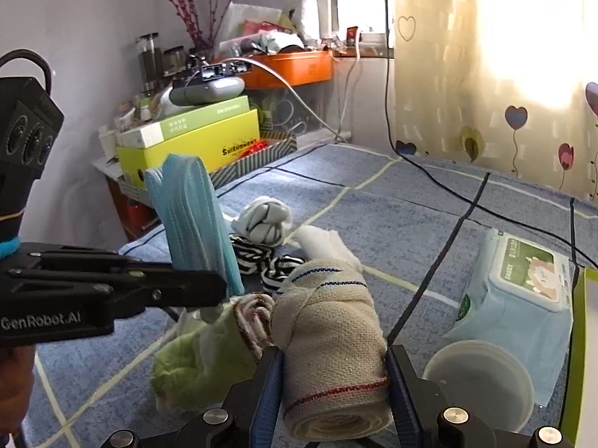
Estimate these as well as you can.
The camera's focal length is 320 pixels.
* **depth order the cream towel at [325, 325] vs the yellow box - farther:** the yellow box
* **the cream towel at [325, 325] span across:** 1.5 inches
